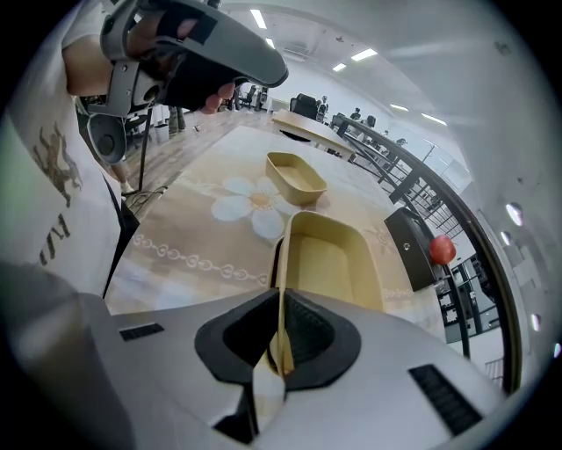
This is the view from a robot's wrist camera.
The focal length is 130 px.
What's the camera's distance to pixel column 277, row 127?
0.963 m.

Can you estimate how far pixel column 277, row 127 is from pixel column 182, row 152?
1.561 m.

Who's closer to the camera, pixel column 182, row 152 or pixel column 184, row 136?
Pixel column 182, row 152.

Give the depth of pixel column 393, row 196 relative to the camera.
0.737 m.

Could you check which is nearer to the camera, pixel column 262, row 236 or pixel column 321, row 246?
Pixel column 321, row 246.

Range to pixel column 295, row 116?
1.418 m.

